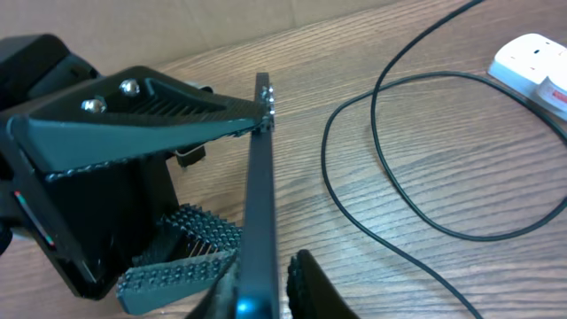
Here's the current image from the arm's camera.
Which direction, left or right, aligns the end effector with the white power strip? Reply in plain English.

To grasp the white power strip, the jaws have to slide right.

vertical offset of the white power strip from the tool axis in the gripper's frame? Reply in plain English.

The up/down move of the end effector in its own frame that lines it up with the white power strip is 1.3 inches up.

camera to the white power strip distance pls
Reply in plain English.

The camera is separated from the white power strip by 11.9 inches.

